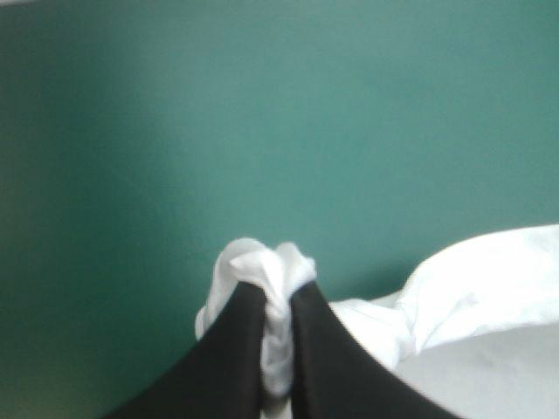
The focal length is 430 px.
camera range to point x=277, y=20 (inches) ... 20
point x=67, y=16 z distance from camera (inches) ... 19
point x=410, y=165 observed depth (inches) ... 18
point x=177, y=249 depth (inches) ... 16
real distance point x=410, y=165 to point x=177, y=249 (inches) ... 10
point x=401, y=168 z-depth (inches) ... 18
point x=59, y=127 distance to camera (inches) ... 17
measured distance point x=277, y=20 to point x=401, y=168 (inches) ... 9
